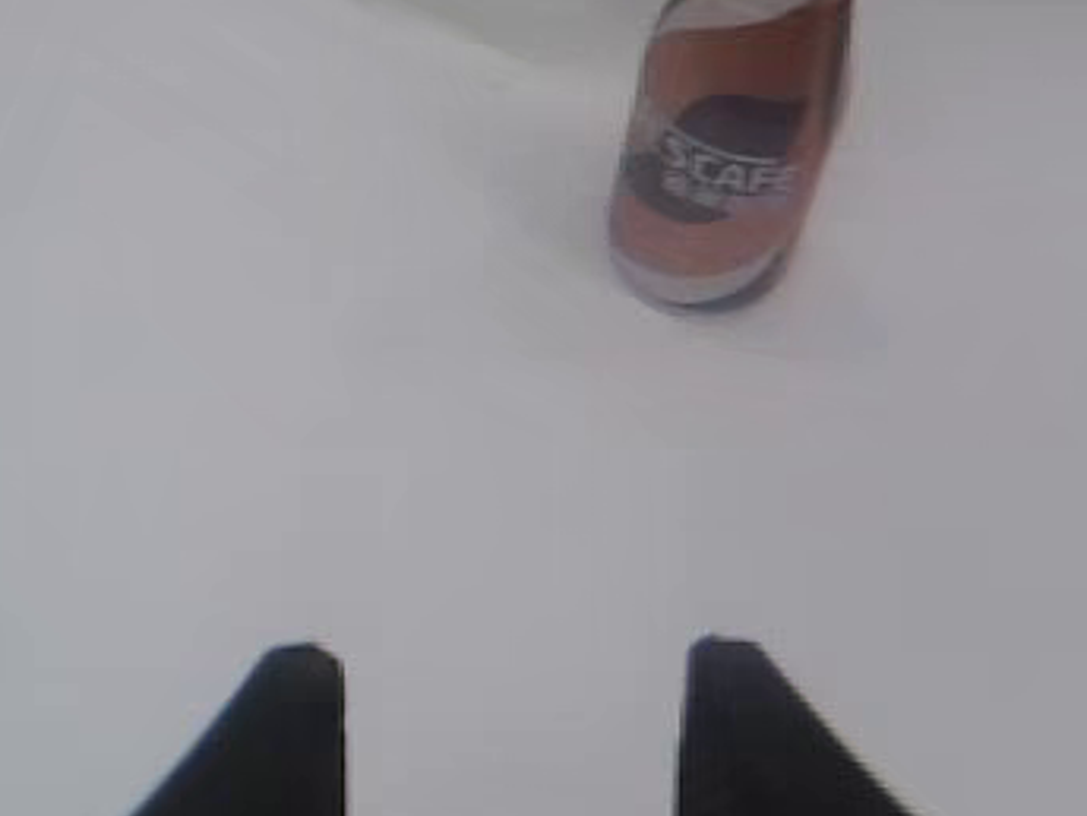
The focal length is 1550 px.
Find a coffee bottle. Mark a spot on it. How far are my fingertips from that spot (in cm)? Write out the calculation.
Where the fingertips would meet: at (513, 756), depth ≈ 12.0 cm
Coffee bottle: at (747, 58), depth ≈ 39.4 cm
Forward = object depth − fingertip depth = 39.4 − 12.0 = 27.4 cm
Right of the fingertips ≈ 6.5 cm
Down from the fingertips ≈ -10.5 cm
Total distance = √(forward² + right² + down²) = √(27.4² + 6.5² + (-10.5)²) = 30.1 cm
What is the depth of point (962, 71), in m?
0.552
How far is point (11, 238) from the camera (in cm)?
45.7
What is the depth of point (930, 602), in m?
0.412
